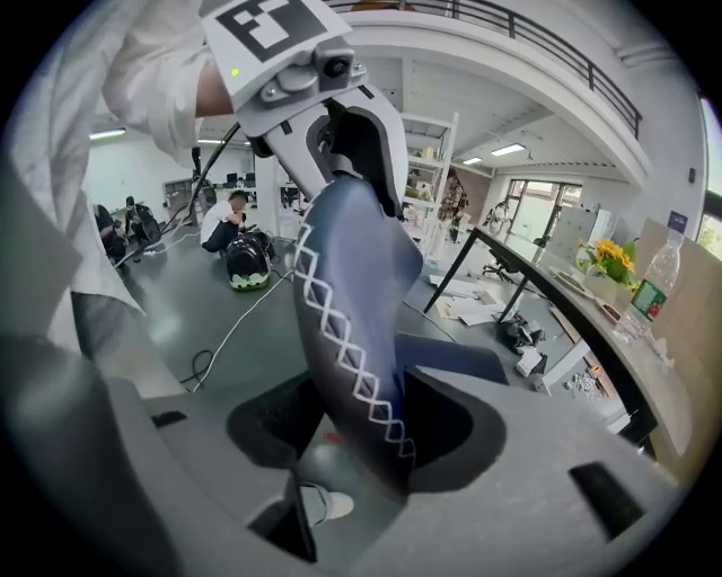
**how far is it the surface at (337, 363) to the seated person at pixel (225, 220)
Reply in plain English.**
The estimated distance from the seated person at pixel (225, 220) to the surface at (337, 363) is 191.4 cm.

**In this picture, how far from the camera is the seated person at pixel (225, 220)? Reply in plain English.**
In camera coordinates, the seated person at pixel (225, 220) has a depth of 131.5 cm.

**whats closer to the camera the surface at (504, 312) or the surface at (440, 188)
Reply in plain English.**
The nearer to the camera, of the surface at (504, 312) and the surface at (440, 188), is the surface at (504, 312).

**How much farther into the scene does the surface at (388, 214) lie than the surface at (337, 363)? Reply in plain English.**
The surface at (388, 214) sits deeper in the scene than the surface at (337, 363), by 7.1 cm.

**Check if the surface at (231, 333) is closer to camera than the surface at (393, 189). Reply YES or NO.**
NO

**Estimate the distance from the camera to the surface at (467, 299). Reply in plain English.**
The distance between the camera and the surface at (467, 299) comes out to 149.2 cm.

